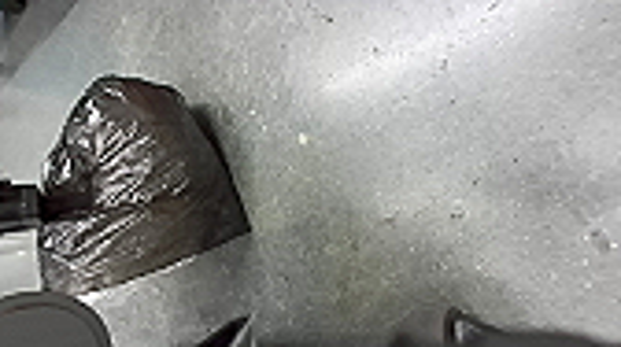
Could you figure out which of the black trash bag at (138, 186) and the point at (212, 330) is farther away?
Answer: the point at (212, 330)
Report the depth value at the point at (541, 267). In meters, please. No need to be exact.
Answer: ~0.35 m
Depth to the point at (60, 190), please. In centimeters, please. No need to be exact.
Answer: ~46 cm
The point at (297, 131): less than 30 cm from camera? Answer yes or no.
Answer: no
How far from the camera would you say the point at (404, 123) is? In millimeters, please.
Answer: ~423 mm
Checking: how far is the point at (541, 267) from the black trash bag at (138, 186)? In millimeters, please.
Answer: ~492 mm
